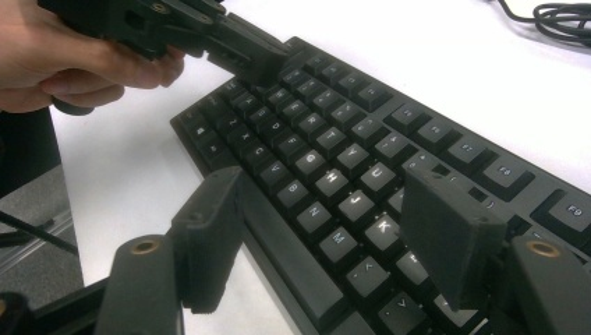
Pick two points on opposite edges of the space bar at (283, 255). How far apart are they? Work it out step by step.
Actual size: about 1.6 cm
Endpoints: (273, 263), (300, 243)
Size in pixels = sqrt((300 - 273)^2 + (263 - 243)^2) = 34 px
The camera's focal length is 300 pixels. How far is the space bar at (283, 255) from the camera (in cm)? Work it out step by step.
Distance = focal length * actual size / size in pixels = 300 * 1.6 / 34 = 14.1 cm
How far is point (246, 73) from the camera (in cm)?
17.5
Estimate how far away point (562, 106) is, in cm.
17.5
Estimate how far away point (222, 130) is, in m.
0.210
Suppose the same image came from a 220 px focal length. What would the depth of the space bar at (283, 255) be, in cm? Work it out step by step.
Distance = focal length * actual size / size in pixels = 220 * 1.6 / 34 = 10.4 cm
